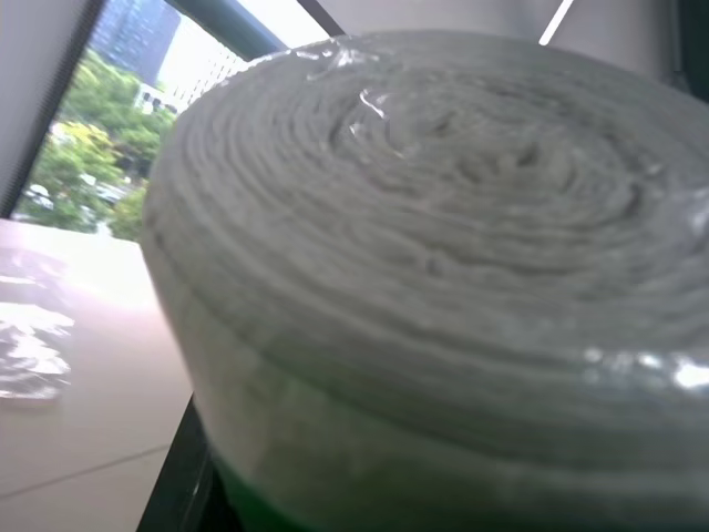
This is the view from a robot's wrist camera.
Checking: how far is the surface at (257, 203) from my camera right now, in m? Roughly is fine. around 0.07 m
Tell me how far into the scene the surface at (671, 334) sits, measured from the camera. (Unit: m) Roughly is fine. around 0.06 m
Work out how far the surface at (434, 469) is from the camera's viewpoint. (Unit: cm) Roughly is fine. around 5 cm
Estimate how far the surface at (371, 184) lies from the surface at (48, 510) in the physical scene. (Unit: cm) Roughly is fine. around 28 cm
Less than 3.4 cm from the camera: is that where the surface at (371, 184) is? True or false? false
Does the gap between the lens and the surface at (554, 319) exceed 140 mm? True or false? false
